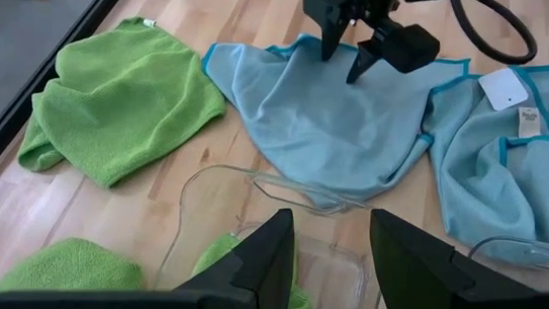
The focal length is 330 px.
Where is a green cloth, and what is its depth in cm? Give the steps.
Position in the image: (130, 99)
Edges: (18, 156), (197, 54)
Span in the image = √((197 − 18)² + (156 − 54)²) = 206 px
True span ≈ 25.9 cm
Distance from the camera = focal length × true span ÷ span in the image = 330 × 25.9 ÷ 206 = 41.5 cm
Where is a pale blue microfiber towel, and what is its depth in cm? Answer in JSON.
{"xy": [333, 130], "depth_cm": 37.7}
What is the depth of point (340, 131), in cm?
37.8
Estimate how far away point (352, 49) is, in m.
0.440
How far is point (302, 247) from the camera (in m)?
0.337
